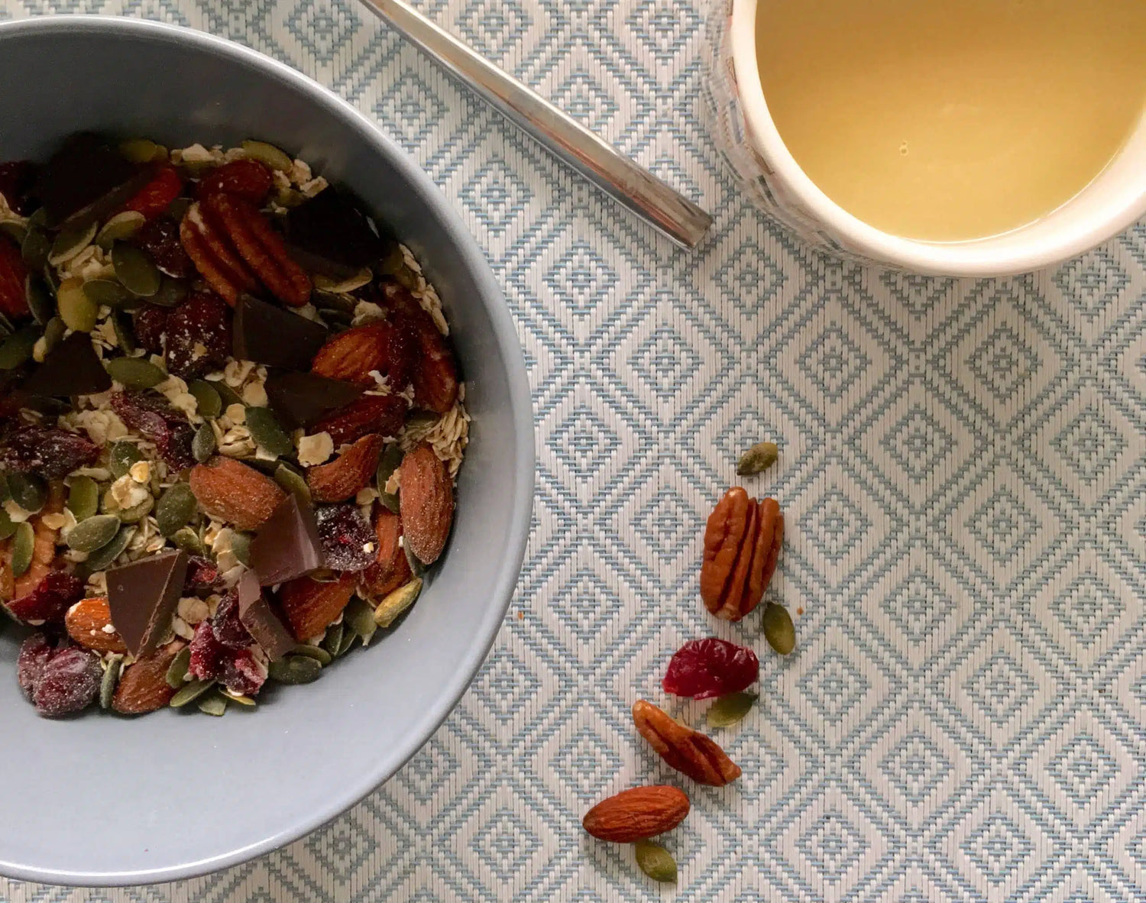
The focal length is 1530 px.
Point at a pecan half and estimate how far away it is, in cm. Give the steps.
Position in the image: (739, 554)
Endpoints: (724, 619), (752, 499)
Apparent size = sqrt((752 - 724)^2 + (619 - 499)^2) = 123 px
Real size: about 2.7 cm
Distance = focal length * real size / apparent size = 1530 * 2.7 / 123 = 33.6 cm
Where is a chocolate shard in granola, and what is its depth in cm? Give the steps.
Position in the image: (146, 598)
Endpoints: (127, 650), (163, 552)
Apparent size = sqrt((163 - 127)^2 + (650 - 552)^2) = 104 px
Real size: about 2.1 cm
Distance = focal length * real size / apparent size = 1530 * 2.1 / 104 = 30.9 cm
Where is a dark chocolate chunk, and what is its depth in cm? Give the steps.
Position in the image: (86, 181)
Endpoints: (40, 199), (147, 167)
Apparent size = sqrt((147 - 40)^2 + (199 - 167)^2) = 112 px
Real size: about 2.2 cm
Distance = focal length * real size / apparent size = 1530 * 2.2 / 112 = 30.1 cm
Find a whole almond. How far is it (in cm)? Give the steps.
Position in the image: (425, 502)
Endpoints: (422, 444), (428, 563)
Apparent size = sqrt((428 - 422)^2 + (563 - 444)^2) = 119 px
Real size: about 2.4 cm
Distance = focal length * real size / apparent size = 1530 * 2.4 / 119 = 30.9 cm
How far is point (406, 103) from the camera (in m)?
0.328
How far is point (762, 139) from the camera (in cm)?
27.7
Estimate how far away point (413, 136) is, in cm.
32.8
